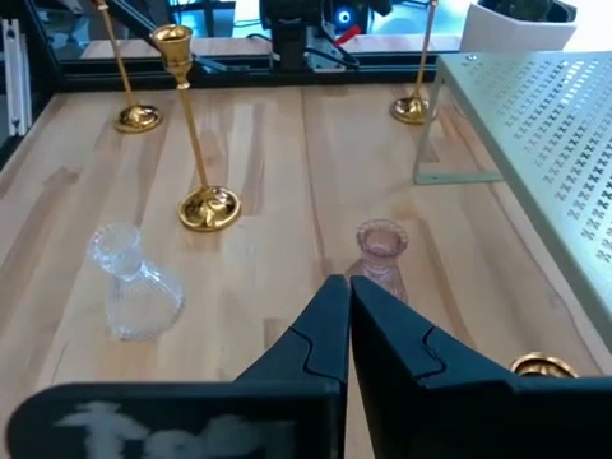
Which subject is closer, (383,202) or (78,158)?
(383,202)

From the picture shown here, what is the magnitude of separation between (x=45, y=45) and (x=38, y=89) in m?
0.065

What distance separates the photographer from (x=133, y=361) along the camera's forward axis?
0.340 meters

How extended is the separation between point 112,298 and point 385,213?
28.5cm

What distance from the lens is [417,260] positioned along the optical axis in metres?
0.410

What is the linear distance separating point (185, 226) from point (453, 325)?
28.4 cm

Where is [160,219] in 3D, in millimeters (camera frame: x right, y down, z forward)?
(-157, -11, 450)

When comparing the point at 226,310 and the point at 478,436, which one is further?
the point at 226,310

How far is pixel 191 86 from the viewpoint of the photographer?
0.641 metres

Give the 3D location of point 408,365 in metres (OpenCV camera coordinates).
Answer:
(0.016, 0.021, 0.063)

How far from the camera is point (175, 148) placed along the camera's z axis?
53.9 centimetres

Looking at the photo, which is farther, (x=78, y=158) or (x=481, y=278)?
(x=78, y=158)

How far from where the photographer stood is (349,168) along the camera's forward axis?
20.04 inches

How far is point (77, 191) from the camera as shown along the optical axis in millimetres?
482

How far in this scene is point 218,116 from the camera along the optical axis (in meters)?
0.589

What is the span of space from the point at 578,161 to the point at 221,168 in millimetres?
373

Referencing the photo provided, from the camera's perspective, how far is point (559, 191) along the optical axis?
0.836ft

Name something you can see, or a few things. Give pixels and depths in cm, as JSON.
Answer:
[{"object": "pink holder", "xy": [381, 249], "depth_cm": 30.8}]
